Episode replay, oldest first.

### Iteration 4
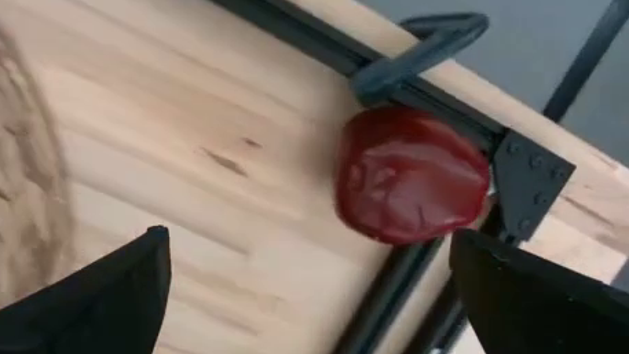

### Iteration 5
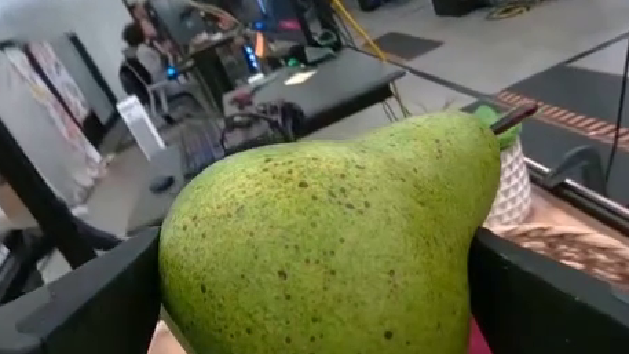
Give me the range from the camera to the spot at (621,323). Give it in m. 0.067m
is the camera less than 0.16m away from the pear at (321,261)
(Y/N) Y
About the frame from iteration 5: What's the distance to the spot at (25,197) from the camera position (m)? 0.635m
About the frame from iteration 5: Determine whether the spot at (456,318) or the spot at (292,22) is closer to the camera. The spot at (456,318)
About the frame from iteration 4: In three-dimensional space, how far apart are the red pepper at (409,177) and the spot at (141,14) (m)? 0.175m
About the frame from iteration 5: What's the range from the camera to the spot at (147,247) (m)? 0.091m
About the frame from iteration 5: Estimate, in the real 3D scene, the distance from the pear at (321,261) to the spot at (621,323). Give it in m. 0.045m
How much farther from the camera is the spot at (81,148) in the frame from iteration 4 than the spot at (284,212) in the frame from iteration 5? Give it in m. 0.173m
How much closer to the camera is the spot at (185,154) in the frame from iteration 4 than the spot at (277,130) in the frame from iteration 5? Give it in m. 0.371m
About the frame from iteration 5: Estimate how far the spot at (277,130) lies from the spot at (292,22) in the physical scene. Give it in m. 0.453m
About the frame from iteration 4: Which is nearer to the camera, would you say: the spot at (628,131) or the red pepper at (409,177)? The red pepper at (409,177)
